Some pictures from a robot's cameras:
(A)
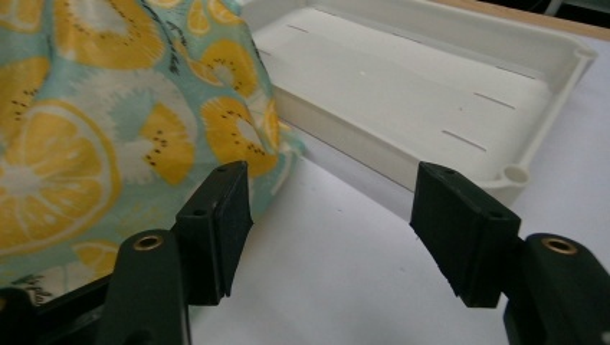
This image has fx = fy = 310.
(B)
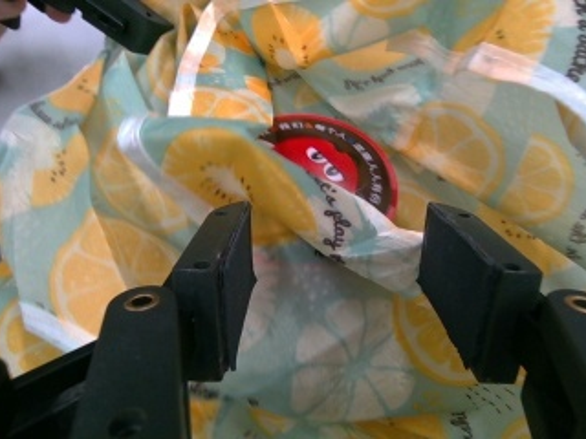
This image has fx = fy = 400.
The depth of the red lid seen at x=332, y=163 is 140 mm.
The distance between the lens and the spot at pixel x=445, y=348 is 140 mm.
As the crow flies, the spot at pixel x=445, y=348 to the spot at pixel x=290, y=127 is 97 mm.
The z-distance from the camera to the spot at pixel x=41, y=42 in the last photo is 290 mm.
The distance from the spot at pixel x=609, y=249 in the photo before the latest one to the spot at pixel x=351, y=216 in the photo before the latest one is 152 mm.
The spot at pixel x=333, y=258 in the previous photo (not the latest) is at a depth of 192 mm.
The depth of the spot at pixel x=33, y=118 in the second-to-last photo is 115 mm.
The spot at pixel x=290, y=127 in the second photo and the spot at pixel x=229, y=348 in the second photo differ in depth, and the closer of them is the spot at pixel x=229, y=348 in the second photo.
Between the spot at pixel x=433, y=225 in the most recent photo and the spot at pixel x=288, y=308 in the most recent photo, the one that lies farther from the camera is the spot at pixel x=288, y=308 in the most recent photo.
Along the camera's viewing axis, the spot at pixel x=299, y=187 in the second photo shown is 105 mm out.
